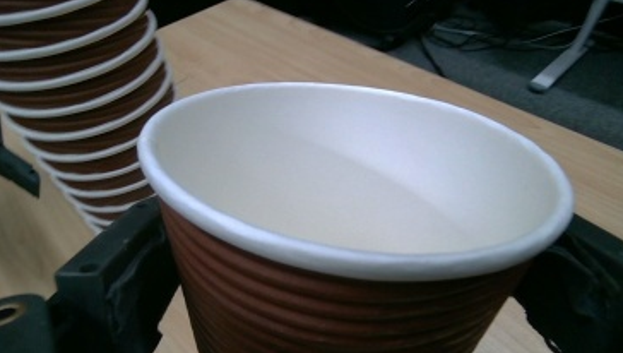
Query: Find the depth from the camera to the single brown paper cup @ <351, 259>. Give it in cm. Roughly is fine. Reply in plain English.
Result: The single brown paper cup @ <351, 259> appears at a camera distance of 5 cm.
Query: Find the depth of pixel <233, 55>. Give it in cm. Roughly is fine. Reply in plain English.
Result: Pixel <233, 55> appears at a camera distance of 53 cm.
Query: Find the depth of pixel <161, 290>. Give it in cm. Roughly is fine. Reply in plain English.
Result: Pixel <161, 290> appears at a camera distance of 8 cm.
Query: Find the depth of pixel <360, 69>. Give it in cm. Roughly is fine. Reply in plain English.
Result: Pixel <360, 69> appears at a camera distance of 50 cm.
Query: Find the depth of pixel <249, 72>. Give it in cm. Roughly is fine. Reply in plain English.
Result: Pixel <249, 72> appears at a camera distance of 50 cm.
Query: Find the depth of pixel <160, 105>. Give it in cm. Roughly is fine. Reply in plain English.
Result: Pixel <160, 105> appears at a camera distance of 20 cm.
